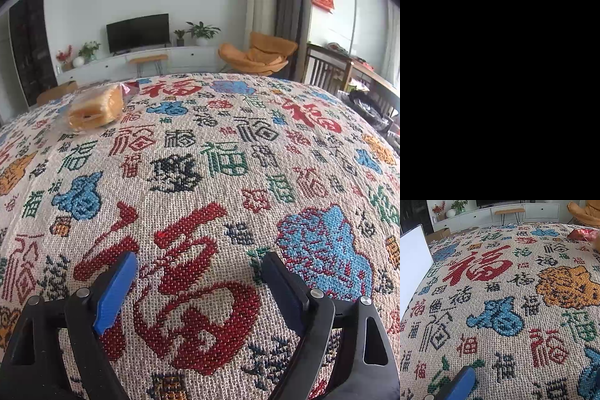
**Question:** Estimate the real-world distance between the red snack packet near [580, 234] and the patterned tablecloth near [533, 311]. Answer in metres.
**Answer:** 0.248 metres.

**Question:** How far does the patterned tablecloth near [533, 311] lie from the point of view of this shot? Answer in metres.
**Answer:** 0.152 metres.

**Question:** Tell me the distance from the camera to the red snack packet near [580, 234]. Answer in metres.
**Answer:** 0.269 metres.

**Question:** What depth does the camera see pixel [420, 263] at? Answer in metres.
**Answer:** 0.260 metres.

